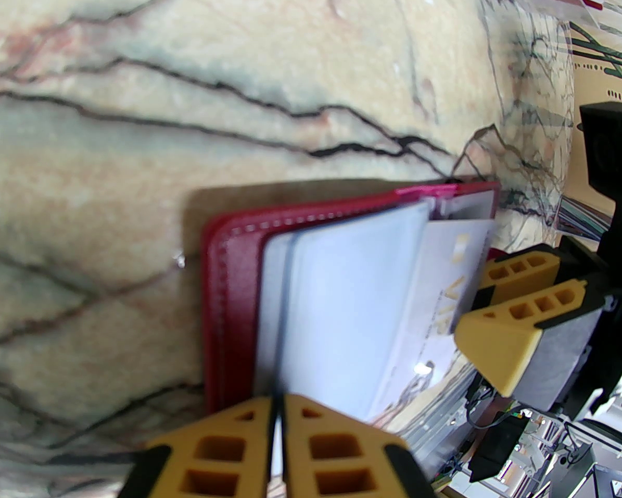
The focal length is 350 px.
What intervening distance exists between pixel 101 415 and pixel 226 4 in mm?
92

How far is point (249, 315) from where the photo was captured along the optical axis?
0.073 meters

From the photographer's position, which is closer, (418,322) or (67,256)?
(67,256)

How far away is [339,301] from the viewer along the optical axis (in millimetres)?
87

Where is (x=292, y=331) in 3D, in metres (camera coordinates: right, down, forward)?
(-0.004, 0.019, 0.080)

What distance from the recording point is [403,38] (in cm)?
8.6

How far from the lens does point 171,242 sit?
0.062 meters

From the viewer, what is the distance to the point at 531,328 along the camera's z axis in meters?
0.111

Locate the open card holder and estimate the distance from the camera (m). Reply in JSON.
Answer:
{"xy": [230, 291], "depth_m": 0.068}

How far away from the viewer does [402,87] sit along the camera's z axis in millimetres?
91

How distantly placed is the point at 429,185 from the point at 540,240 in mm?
347

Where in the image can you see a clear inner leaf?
(339, 301)

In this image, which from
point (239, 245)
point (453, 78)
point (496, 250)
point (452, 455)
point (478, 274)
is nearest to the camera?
point (239, 245)

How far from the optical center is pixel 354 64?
0.077 metres

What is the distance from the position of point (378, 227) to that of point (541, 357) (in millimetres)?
95

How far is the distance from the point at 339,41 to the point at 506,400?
0.846 m

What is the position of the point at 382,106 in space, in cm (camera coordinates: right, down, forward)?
(2.0, -3.8, 8.8)

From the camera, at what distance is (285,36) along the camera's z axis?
6.2 cm
